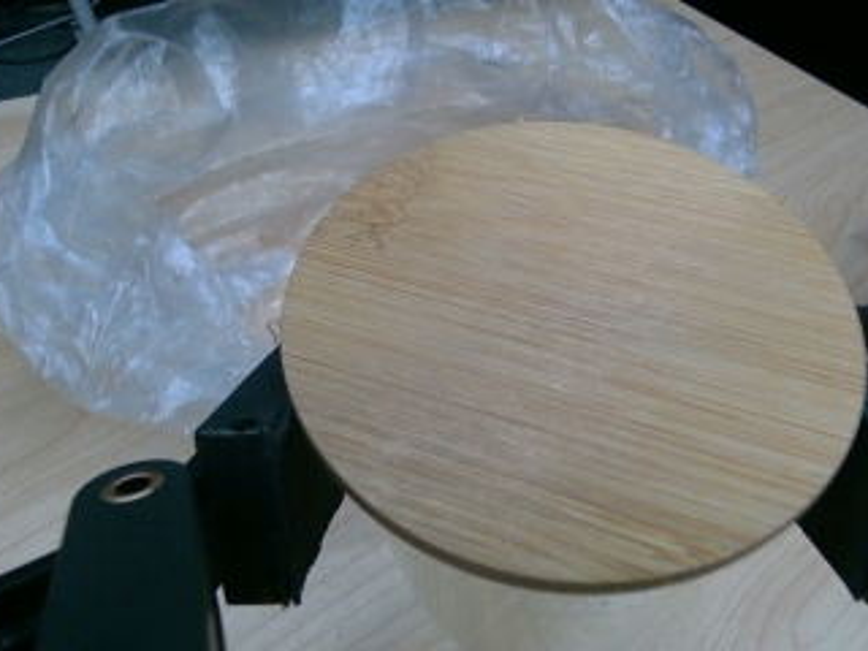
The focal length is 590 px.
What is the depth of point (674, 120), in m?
0.316
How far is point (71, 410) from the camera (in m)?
0.232
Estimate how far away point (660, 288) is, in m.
0.076
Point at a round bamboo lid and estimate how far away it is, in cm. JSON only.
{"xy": [576, 353], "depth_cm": 7.0}
